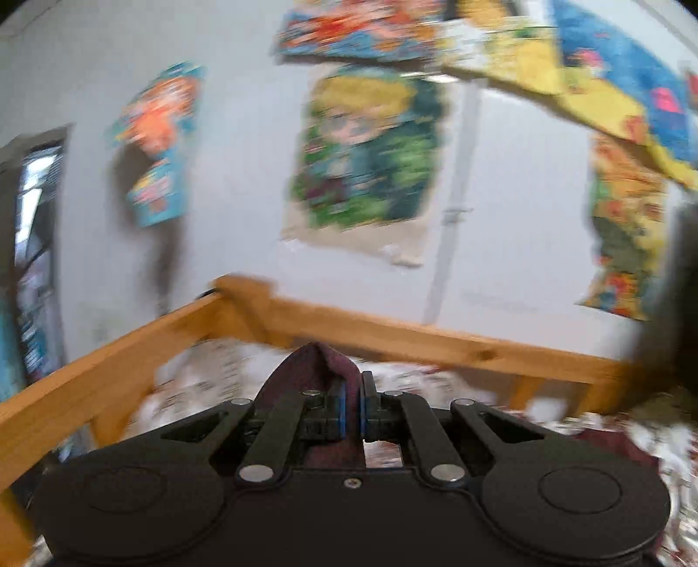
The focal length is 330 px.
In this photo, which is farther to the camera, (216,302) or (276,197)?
(276,197)

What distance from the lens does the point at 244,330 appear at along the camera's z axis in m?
0.542

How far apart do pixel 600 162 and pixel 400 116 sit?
43.7cm

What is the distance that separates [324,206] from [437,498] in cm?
56.9

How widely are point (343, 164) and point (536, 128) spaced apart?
1.281ft

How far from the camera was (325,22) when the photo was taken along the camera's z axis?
47.7 cm

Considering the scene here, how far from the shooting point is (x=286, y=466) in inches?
2.48

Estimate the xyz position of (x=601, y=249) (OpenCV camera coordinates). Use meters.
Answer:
(0.524, -0.107, 0.529)

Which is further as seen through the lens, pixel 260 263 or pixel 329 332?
pixel 260 263

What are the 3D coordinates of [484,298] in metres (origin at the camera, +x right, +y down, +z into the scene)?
(0.253, -0.002, 0.590)

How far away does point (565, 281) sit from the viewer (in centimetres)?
55.9

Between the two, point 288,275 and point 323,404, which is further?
point 288,275

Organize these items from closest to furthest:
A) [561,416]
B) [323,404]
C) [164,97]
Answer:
1. [323,404]
2. [164,97]
3. [561,416]

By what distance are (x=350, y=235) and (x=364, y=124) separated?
213mm

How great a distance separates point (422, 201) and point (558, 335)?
1.309 ft

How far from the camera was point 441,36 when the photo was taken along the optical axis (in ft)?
1.491

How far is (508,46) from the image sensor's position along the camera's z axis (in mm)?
437

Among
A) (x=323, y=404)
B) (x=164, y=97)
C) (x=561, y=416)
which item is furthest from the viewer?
(x=561, y=416)

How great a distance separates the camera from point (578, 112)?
457mm

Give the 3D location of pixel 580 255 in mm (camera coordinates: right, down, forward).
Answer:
(469, -91, 542)

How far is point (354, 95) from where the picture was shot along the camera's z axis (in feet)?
1.704

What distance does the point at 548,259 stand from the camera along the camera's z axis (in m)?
0.555

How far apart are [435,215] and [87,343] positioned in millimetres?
1030
